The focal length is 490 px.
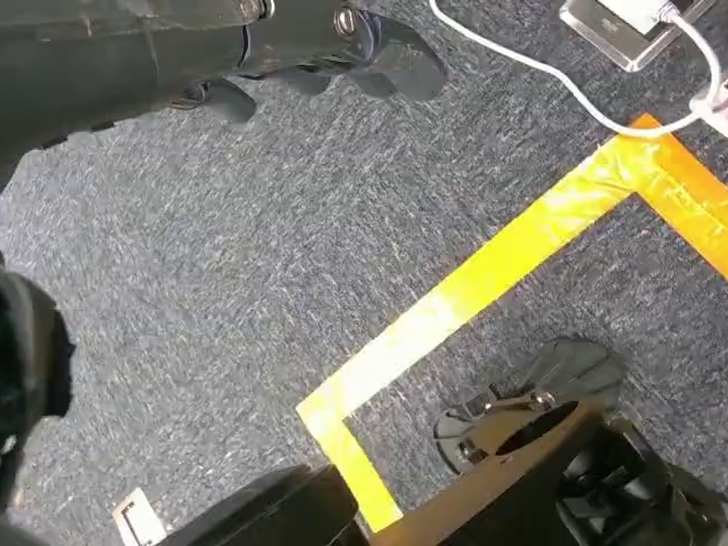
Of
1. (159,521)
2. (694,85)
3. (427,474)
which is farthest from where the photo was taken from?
(159,521)

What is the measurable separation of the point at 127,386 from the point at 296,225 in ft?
1.65

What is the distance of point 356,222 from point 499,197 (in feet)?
0.63

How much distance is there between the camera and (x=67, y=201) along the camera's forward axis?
3.261 ft

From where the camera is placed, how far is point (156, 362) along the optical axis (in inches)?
34.52

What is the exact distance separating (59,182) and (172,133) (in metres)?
0.36

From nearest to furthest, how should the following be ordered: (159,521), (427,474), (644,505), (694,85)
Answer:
(644,505), (694,85), (427,474), (159,521)

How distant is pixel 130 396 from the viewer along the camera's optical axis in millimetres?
914

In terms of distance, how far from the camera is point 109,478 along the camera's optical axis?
3.114 ft

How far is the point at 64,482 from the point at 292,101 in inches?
37.64

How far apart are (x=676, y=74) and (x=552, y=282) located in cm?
23.8

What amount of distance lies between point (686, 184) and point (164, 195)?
2.509ft

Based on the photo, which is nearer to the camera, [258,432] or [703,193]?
[703,193]

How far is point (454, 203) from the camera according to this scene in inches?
24.01

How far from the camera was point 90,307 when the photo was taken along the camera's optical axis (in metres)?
0.97

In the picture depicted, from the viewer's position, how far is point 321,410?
0.71 m

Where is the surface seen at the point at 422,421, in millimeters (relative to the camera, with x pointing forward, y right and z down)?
(637, 75, 193)

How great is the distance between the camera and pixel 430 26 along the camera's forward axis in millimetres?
622

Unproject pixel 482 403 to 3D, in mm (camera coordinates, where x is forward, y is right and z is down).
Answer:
(586, 139, 154)

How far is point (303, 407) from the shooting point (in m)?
0.73

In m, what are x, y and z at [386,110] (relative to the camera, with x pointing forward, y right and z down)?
(0.651, 0.028, -0.215)

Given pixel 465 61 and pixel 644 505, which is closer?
pixel 644 505

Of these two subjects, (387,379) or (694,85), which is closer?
(694,85)
